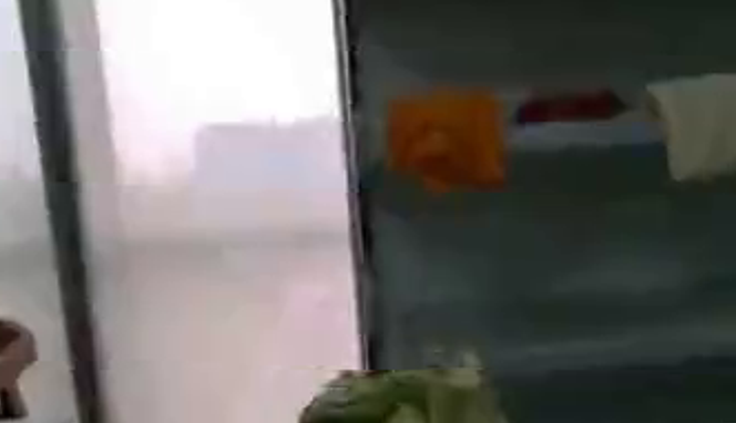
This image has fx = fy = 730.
What's the depth to the point at (677, 227)?
1.6 meters.

What's the depth of the point at (178, 193) in this frame?
1.8 meters.

Estimate depth: the point at (451, 253).
1.6 meters.

the depth at the point at (553, 56)?
1.6 meters.

What's the as-the-crow-flies distance from the point at (451, 253) to the point at (553, 56)?
0.5 meters.

